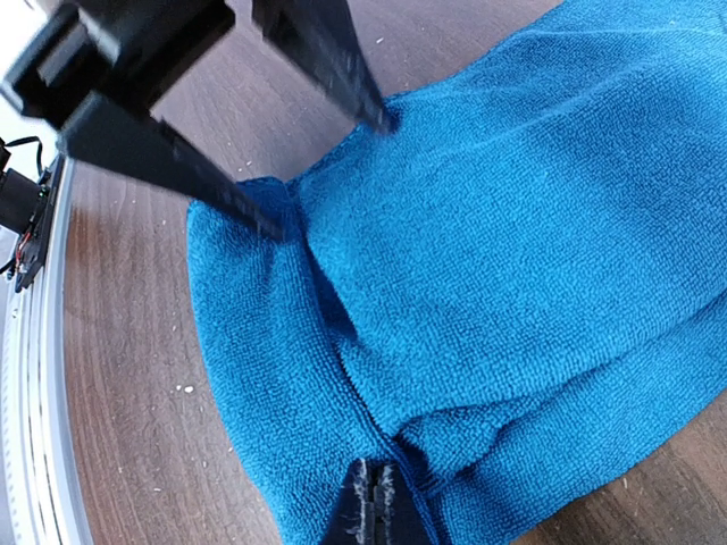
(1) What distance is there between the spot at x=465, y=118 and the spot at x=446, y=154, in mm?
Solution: approx 17 mm
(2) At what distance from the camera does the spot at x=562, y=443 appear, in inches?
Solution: It's 3.0 in away.
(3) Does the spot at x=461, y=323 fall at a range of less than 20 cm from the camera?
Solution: Yes.
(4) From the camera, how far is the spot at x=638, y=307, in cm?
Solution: Somewhere near 7.1 cm.
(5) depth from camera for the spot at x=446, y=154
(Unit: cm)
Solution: I'd estimate 11.4 cm.
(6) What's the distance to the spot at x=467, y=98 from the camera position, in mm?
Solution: 122 mm.
